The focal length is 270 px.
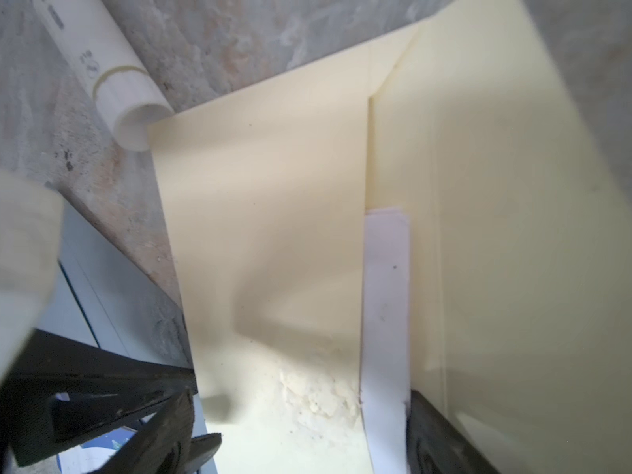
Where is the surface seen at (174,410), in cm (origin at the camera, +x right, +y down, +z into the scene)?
(-4.4, 5.0, 7.5)

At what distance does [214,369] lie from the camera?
123mm

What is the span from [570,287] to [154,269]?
0.163 metres

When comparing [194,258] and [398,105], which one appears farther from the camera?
[194,258]

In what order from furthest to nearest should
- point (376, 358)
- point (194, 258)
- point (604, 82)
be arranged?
point (194, 258) > point (376, 358) > point (604, 82)

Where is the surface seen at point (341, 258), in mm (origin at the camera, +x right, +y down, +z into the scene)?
(9, 8, 95)

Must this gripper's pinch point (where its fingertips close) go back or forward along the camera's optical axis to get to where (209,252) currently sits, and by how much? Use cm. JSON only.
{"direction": "forward", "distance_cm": 2.5}

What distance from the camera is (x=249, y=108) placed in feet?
0.331

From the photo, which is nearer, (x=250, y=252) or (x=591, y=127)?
(x=591, y=127)

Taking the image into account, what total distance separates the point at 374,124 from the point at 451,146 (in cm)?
2.3

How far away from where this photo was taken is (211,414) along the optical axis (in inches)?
4.97

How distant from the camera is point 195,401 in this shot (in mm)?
133

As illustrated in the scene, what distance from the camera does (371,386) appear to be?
0.095 meters

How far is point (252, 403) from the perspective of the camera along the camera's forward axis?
116mm

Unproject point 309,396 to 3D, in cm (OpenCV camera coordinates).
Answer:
(-0.3, 6.1, 10.5)

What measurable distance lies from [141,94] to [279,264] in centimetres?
8.5

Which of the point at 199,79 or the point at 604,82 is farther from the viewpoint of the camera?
the point at 199,79

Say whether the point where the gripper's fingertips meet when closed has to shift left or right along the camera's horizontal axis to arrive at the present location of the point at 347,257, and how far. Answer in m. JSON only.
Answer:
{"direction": "right", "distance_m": 0.021}

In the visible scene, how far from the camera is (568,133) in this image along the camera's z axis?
0.074 meters

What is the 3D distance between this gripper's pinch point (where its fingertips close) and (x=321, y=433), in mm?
27

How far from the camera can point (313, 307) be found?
10.0 centimetres

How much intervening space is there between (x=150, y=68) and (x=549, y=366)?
17.8cm

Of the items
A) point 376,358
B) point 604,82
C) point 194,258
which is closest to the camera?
point 604,82

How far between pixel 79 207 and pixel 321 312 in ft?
0.519

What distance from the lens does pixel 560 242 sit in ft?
0.252

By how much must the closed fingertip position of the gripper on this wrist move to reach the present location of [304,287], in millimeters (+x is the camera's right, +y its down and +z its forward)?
(5, -38, 10)

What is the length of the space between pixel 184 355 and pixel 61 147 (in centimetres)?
13.6
